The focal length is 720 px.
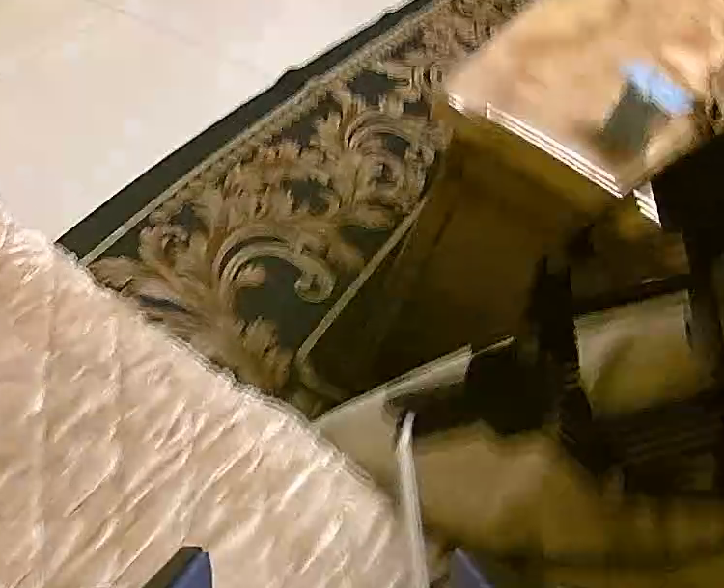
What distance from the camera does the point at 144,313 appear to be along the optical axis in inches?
35.39

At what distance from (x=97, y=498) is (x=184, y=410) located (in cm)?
7.7

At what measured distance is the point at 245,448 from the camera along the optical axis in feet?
1.303

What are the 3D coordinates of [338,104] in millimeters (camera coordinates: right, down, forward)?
(-42, -360, 1324)

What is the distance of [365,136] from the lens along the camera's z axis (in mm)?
1275

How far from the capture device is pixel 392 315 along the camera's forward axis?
0.777m

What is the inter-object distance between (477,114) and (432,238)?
164 millimetres

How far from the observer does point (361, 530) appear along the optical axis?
38.5 cm

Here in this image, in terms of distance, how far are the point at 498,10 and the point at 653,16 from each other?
107.7 cm

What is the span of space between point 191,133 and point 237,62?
26.7 cm

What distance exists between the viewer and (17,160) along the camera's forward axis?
1.044 m

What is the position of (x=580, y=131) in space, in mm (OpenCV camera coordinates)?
(183, -140, 575)

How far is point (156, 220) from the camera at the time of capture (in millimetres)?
1018

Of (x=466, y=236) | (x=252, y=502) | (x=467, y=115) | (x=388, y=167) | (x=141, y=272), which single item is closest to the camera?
(x=252, y=502)

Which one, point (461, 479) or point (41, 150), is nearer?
point (461, 479)

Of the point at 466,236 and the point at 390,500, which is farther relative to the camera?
the point at 466,236

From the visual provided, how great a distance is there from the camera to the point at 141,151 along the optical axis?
43.86 inches

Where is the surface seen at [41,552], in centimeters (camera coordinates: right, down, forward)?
(-16.3, 12.8, 32.1)

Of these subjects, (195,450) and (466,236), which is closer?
(195,450)

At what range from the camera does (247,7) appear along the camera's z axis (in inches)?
59.97

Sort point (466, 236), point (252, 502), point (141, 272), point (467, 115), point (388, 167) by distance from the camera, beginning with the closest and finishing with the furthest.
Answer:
point (252, 502) → point (467, 115) → point (466, 236) → point (141, 272) → point (388, 167)

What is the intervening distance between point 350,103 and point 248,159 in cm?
28.2

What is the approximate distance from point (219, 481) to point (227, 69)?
1.112 meters
